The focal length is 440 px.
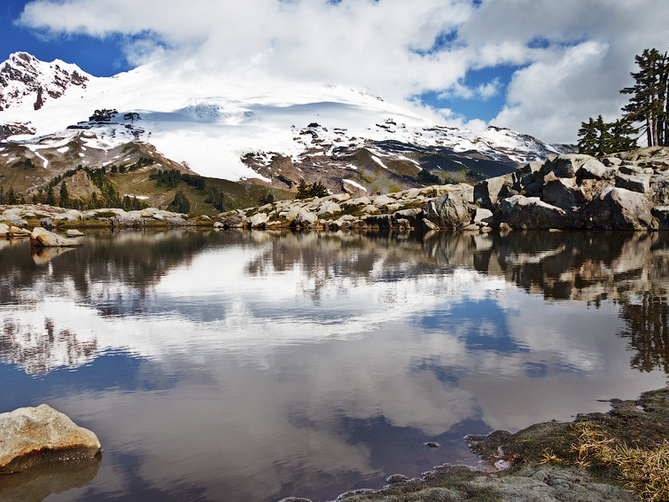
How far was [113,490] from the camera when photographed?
8.75 metres

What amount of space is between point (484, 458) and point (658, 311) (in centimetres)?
1729

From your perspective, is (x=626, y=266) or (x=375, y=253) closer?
(x=626, y=266)

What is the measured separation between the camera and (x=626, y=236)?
2920 inches

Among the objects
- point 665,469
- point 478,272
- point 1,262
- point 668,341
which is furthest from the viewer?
point 1,262

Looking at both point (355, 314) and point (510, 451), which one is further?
point (355, 314)

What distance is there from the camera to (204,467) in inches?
368

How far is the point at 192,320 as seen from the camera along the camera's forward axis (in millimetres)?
22428

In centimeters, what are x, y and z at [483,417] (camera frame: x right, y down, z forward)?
(382, 425, 1120)

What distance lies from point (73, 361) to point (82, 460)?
26.1 ft

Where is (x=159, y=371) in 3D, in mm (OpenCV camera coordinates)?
(-5929, 4102, 15338)

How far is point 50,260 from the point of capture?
5325 cm

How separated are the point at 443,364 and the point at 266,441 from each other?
23.2 feet

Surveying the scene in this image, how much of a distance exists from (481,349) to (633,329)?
23.5ft

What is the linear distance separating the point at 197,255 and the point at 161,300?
32.4 meters

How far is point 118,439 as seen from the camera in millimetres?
10745

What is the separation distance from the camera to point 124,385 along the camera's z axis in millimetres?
14110

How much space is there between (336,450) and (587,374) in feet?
28.6

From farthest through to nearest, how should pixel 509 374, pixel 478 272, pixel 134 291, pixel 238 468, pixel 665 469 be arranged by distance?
pixel 478 272
pixel 134 291
pixel 509 374
pixel 238 468
pixel 665 469

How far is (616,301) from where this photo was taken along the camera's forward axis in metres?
24.1

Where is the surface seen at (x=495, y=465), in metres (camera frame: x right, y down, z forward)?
(3.32, 4.40, 8.99)

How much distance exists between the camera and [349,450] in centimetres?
986

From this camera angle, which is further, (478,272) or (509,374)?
(478,272)
